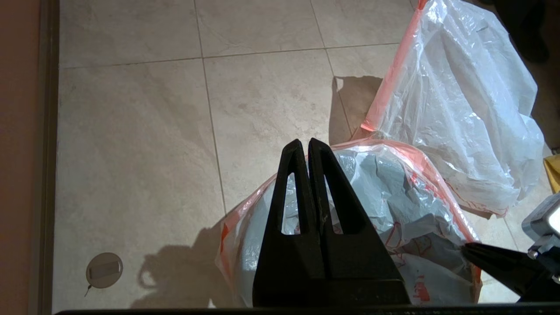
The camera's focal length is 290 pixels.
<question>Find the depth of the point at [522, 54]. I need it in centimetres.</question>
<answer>82.1 cm.</answer>
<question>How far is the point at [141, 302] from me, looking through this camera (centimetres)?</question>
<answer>50.0 cm.</answer>
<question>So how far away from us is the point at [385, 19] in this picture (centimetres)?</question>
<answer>82.7 cm.</answer>
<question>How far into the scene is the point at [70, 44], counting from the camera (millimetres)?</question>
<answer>643 mm.</answer>
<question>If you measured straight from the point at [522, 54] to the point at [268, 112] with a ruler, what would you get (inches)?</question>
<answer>30.7 in.</answer>
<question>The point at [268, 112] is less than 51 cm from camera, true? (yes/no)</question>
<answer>No.</answer>
